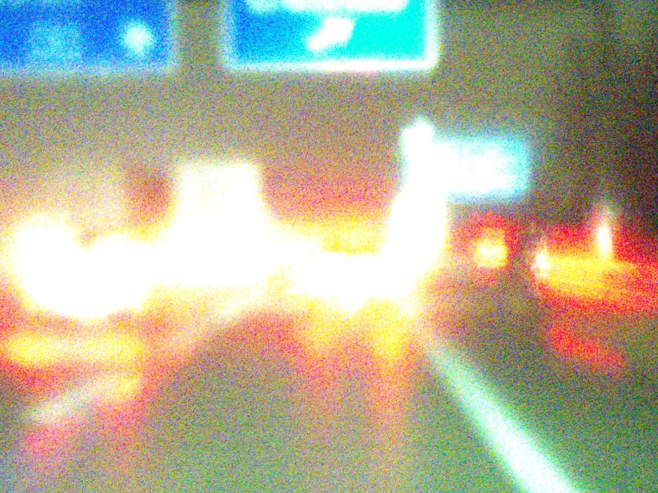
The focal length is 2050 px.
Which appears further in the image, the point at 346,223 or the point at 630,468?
the point at 346,223

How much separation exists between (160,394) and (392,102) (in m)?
8.41

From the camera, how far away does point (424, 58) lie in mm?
46008

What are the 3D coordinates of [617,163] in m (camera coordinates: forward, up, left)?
(46.36, 1.87, -6.54)

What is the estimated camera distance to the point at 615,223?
46337 mm

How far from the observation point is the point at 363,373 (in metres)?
46.3

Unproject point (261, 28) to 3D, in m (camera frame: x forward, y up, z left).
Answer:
(46.04, 4.85, 1.51)

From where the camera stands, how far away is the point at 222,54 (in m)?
46.1

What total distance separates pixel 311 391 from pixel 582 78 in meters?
9.31

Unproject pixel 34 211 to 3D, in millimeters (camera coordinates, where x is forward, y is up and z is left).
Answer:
(46329, 789, 6636)

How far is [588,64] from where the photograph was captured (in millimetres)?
45984

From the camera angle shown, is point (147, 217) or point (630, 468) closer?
point (630, 468)

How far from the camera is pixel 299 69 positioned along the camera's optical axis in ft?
151

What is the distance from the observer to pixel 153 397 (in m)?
46.3

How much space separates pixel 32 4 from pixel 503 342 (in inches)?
512

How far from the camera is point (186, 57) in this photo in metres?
46.1

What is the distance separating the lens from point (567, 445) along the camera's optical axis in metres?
15.0

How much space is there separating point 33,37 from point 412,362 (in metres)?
11.2

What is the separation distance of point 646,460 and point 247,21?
108ft

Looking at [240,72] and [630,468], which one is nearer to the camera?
[630,468]

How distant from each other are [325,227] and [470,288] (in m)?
3.55
